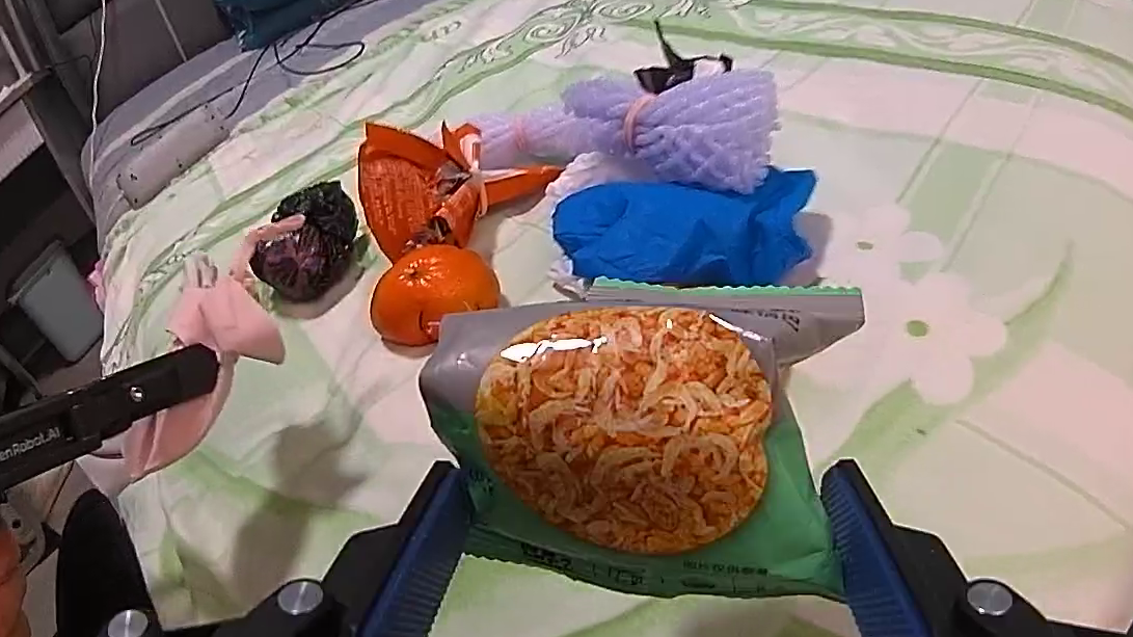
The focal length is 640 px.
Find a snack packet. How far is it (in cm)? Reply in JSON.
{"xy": [627, 447], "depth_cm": 9.5}
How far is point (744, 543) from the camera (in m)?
0.098
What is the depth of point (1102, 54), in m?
0.363
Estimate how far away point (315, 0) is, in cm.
128.8
